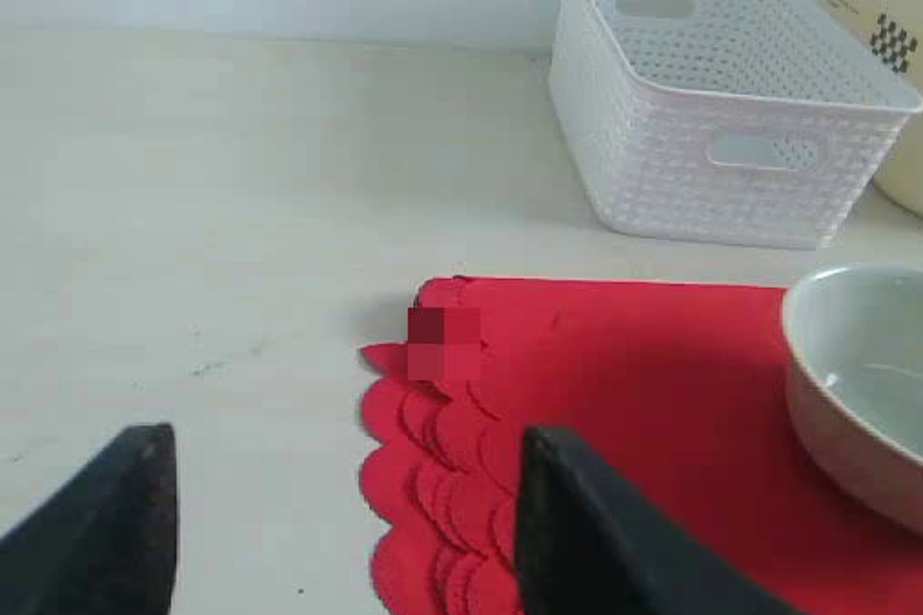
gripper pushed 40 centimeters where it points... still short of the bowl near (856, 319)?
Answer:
nope
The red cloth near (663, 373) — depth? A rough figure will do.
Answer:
39 centimeters
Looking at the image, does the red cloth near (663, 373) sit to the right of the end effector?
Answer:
yep
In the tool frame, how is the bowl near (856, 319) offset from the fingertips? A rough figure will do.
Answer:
right: 21 centimeters, down: 9 centimeters and forward: 25 centimeters
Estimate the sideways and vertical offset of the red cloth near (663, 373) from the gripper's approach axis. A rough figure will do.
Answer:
right: 14 centimeters and down: 11 centimeters
